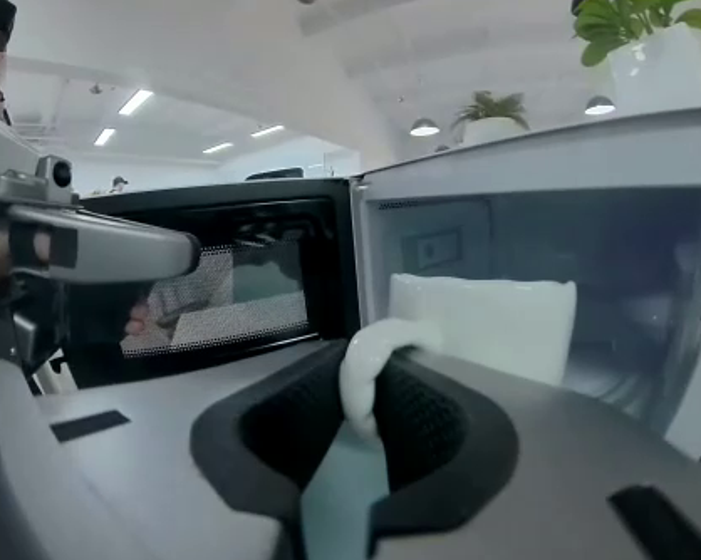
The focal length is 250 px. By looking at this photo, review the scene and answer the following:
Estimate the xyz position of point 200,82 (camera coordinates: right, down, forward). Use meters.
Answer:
(-1.664, -1.989, 1.933)

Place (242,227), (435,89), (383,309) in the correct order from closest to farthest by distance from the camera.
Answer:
(242,227)
(383,309)
(435,89)

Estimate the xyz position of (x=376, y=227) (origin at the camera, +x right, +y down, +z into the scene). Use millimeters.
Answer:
(30, -60, 283)

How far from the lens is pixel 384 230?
29.3cm

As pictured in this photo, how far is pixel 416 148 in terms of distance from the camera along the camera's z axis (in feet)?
18.563

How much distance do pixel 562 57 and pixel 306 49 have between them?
14.629ft

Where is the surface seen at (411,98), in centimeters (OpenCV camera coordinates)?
(129.3, -378.3, 429.7)

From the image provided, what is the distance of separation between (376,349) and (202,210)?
8.51 inches

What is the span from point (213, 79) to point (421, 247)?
314.2 cm

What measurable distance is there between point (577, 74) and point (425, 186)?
601.5cm

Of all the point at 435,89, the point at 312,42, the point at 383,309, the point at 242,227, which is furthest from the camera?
the point at 435,89

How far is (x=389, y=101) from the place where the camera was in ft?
14.604

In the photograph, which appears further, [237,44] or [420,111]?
[420,111]

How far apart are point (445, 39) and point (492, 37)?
0.782 meters

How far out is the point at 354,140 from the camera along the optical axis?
15.622 ft

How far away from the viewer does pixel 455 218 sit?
0.369 meters

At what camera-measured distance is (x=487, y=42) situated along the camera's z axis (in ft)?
8.314

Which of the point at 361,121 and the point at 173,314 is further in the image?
the point at 361,121

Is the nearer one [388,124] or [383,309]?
[383,309]

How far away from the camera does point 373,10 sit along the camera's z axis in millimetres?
2181

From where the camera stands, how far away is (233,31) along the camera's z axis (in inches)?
73.15

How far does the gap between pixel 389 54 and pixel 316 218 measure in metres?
4.667

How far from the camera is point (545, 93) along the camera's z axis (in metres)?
3.404
